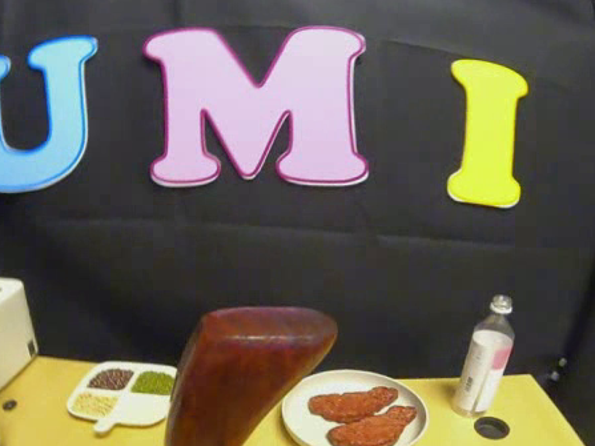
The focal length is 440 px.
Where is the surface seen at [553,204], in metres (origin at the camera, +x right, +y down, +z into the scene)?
(0.510, -0.064, 0.732)

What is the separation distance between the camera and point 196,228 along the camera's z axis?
2.269ft

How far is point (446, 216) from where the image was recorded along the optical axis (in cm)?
71.6

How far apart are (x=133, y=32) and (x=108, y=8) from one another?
0.263 ft

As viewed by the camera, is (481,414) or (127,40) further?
(127,40)

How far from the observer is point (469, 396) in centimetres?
52.0

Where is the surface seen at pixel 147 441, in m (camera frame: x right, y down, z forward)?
(-0.176, 0.306, 0.440)

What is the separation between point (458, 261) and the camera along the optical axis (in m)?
0.730

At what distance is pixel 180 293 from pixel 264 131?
34.3 centimetres

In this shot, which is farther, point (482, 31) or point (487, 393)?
point (482, 31)

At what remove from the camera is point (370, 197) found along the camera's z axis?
0.702m

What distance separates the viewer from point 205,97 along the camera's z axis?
659mm

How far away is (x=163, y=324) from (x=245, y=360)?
68.8 cm

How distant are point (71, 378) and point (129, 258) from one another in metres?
0.254

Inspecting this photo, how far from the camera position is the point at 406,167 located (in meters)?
0.700

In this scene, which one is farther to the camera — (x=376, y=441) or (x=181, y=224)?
(x=181, y=224)

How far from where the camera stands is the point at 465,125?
697mm
